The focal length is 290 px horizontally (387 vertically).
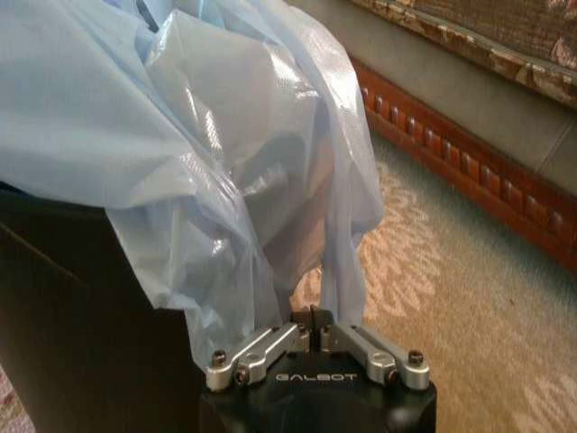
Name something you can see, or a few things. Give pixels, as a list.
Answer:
- bag (226, 180)

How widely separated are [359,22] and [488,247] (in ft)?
1.509

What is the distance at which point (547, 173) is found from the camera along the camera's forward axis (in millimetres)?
497

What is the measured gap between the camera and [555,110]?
47.1 centimetres

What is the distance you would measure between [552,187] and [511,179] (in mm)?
56

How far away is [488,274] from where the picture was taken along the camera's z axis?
57.5cm

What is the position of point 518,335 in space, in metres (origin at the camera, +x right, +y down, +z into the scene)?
(0.385, 0.145, 0.493)

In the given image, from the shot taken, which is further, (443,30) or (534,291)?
(534,291)

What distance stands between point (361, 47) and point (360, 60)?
0.85 inches

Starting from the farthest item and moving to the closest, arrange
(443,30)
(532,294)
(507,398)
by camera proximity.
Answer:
(532,294) > (443,30) > (507,398)

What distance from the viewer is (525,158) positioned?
512mm

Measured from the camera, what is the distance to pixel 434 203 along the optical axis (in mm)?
691

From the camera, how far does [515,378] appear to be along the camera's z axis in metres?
0.435

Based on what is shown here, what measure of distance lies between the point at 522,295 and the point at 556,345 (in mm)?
79

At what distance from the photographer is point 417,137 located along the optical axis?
608 millimetres

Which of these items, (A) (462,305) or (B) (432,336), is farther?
(A) (462,305)

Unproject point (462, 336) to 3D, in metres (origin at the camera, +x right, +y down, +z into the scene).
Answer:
(0.271, 0.138, 0.464)

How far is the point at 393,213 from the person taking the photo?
0.631m
